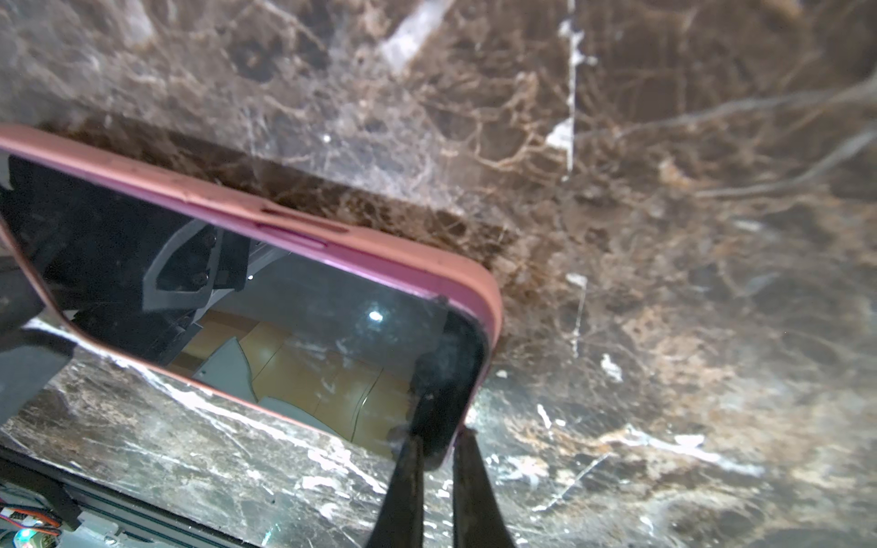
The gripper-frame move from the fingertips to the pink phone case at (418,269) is 3 mm to the left, 57 mm up and 0 mm forward.
